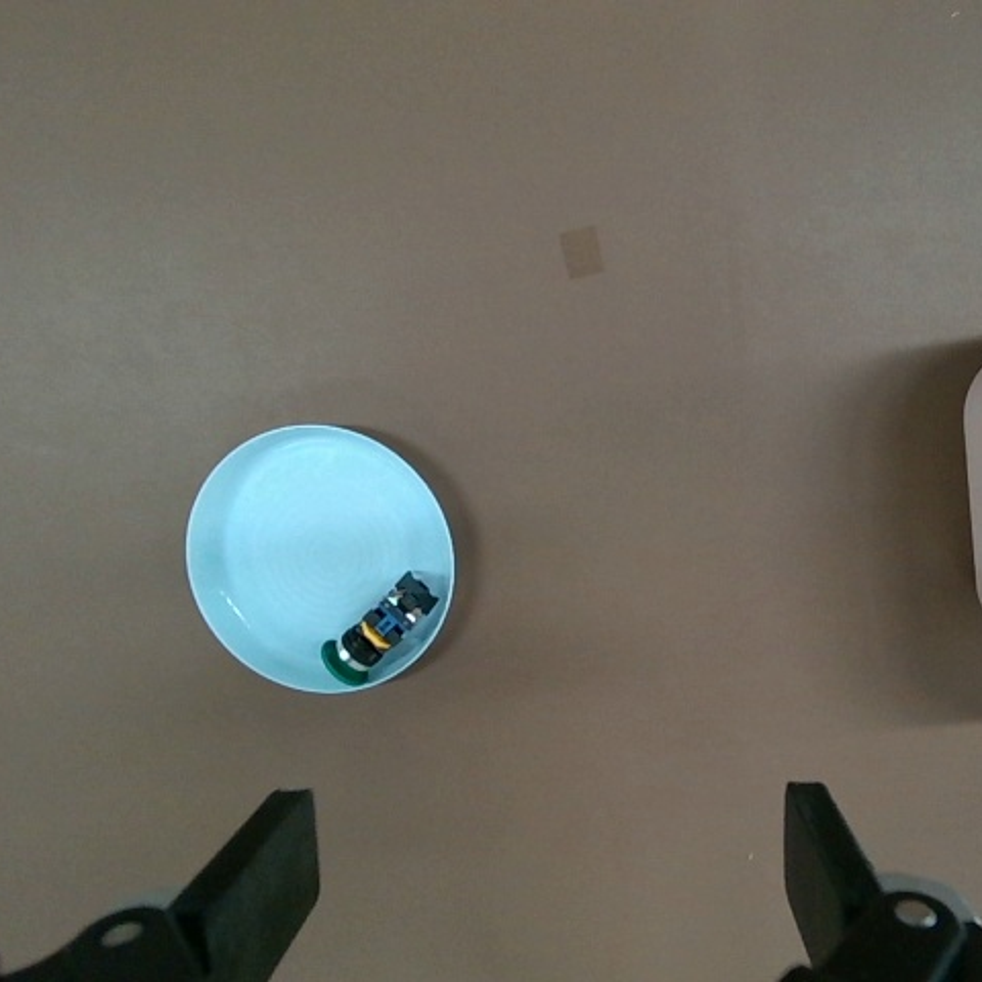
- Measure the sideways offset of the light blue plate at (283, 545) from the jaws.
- left by 21.3 centimetres
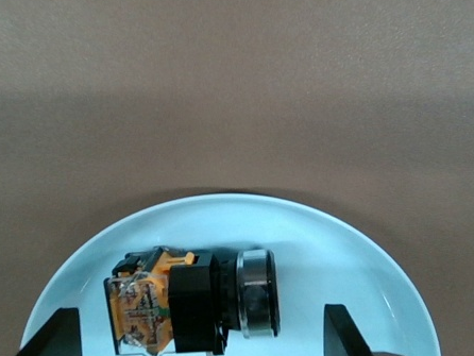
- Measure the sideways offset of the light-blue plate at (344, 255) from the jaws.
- right by 6.0 centimetres
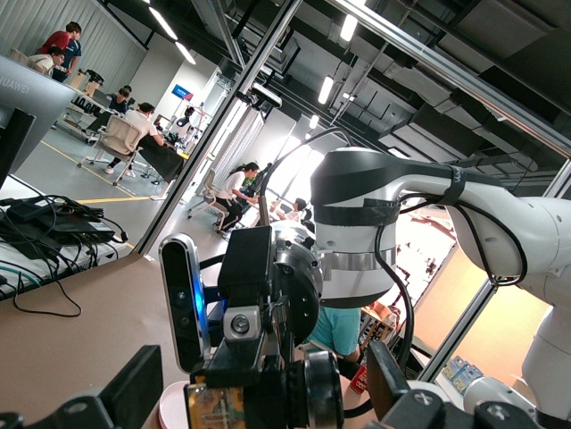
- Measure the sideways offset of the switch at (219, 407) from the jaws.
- left by 2.2 centimetres
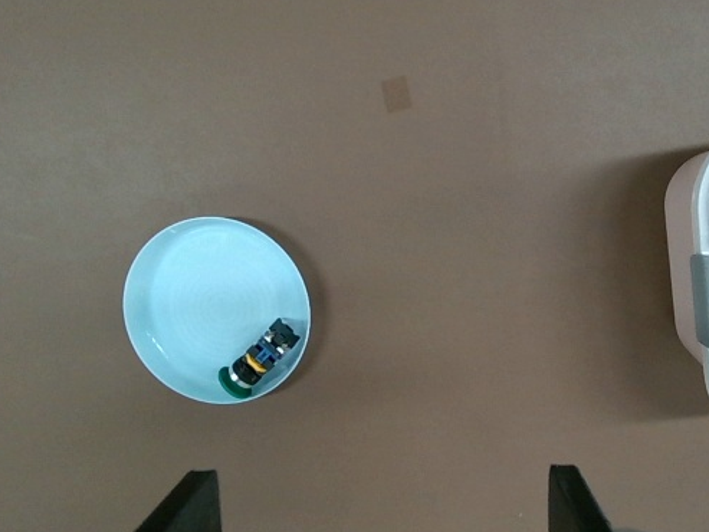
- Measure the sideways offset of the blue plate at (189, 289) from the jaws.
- left by 22.1 centimetres
